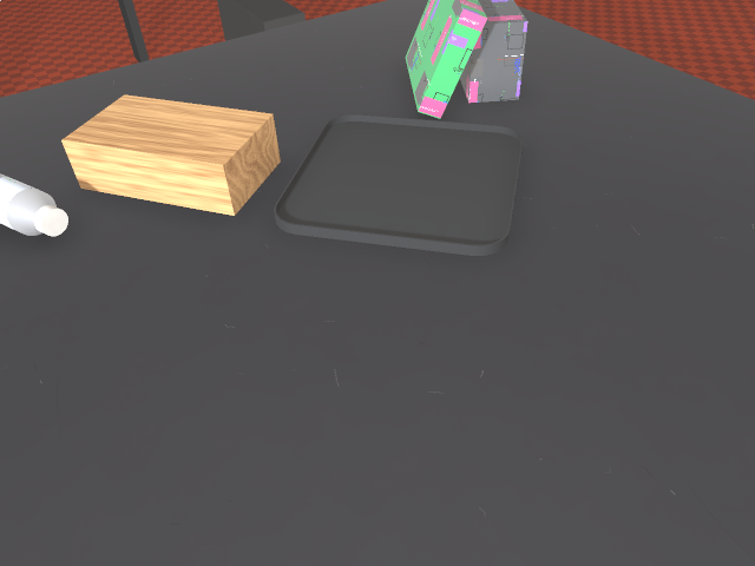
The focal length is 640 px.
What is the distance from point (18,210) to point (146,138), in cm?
15.1 cm

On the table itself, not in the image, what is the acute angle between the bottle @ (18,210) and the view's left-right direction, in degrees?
32 degrees

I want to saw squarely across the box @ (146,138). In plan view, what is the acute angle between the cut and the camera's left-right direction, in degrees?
69 degrees

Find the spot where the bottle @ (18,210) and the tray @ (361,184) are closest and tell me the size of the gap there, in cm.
21.5 cm

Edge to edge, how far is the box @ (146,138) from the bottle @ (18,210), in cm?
5.3 cm

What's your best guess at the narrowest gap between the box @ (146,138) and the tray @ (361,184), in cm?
3.4 cm

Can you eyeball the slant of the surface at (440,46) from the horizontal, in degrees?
69 degrees

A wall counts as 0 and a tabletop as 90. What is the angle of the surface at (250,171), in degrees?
0 degrees

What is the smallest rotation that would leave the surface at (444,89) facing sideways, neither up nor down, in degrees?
0 degrees

